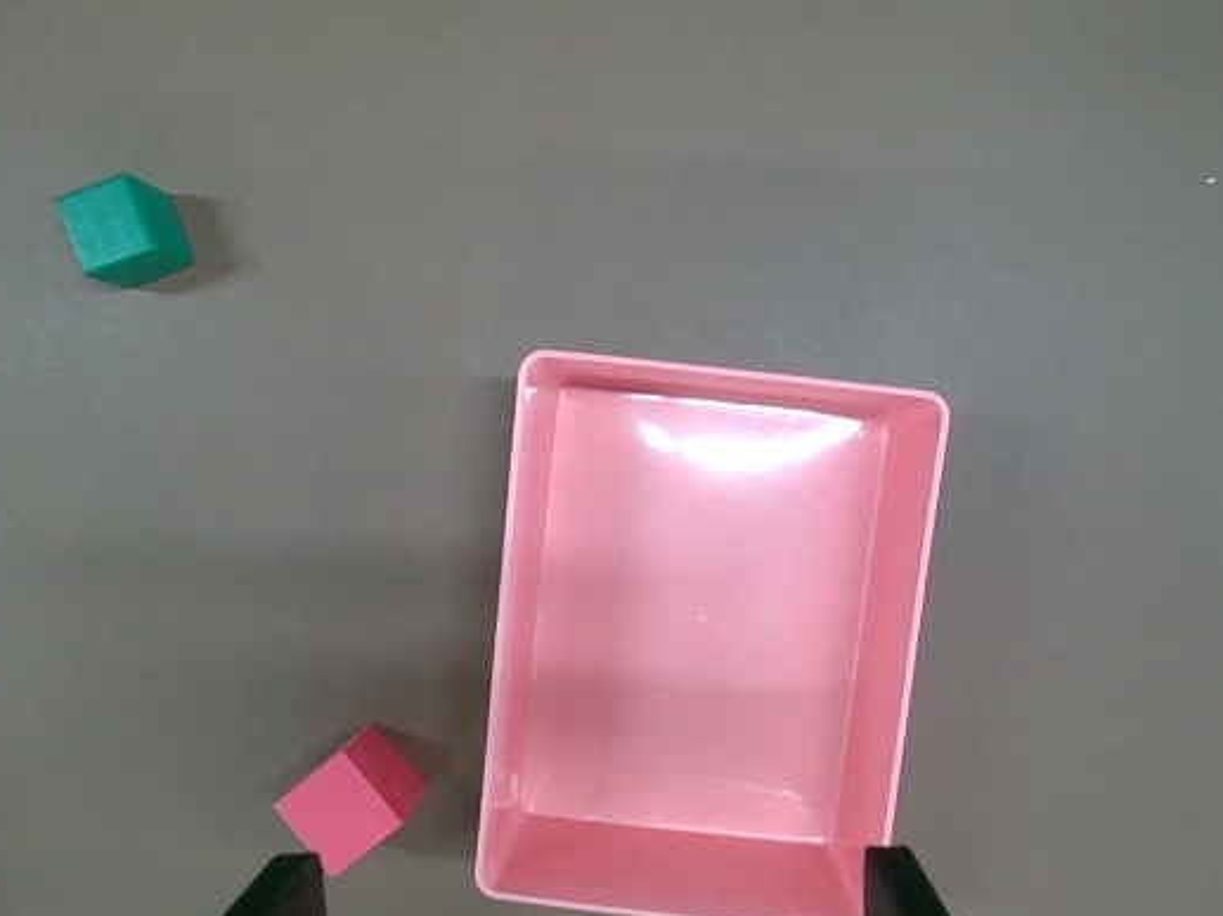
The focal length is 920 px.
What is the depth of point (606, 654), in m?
0.619
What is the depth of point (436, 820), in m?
0.636
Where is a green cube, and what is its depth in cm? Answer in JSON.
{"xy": [126, 228], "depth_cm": 55.1}
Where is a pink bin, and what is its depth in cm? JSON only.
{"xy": [507, 671], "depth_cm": 55.3}
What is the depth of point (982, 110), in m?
0.576
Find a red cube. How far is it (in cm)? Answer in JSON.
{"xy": [351, 798], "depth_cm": 57.0}
